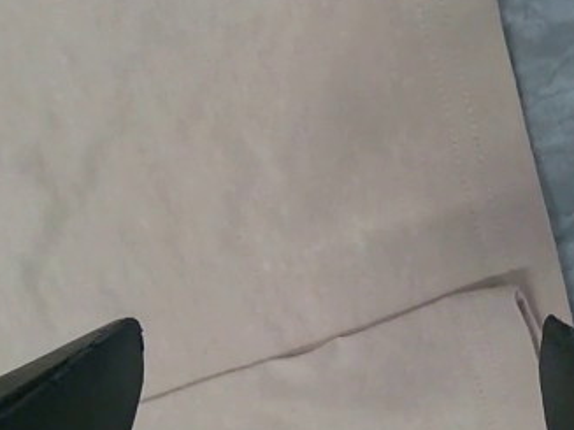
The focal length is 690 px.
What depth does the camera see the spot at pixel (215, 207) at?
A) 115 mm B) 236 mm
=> B)
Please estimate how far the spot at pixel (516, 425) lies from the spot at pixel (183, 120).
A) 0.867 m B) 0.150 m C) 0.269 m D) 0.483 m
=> B)
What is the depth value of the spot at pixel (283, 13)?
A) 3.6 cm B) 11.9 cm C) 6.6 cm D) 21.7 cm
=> D)
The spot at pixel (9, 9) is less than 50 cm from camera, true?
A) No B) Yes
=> B)
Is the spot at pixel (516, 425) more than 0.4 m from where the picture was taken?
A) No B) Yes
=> A)
